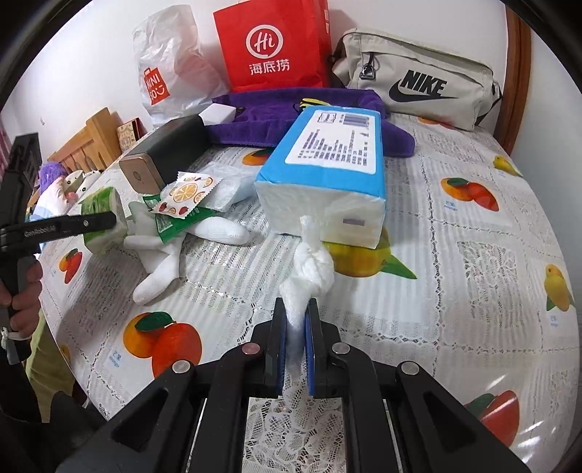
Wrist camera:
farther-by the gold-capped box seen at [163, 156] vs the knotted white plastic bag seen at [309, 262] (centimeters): 10
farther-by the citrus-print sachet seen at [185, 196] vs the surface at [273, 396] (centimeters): 13
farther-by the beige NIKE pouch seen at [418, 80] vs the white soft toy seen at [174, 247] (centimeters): 11
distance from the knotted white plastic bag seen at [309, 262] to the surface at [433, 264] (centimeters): 10
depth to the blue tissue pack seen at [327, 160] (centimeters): 15
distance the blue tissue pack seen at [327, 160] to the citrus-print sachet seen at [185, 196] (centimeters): 14
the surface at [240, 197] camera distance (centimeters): 21
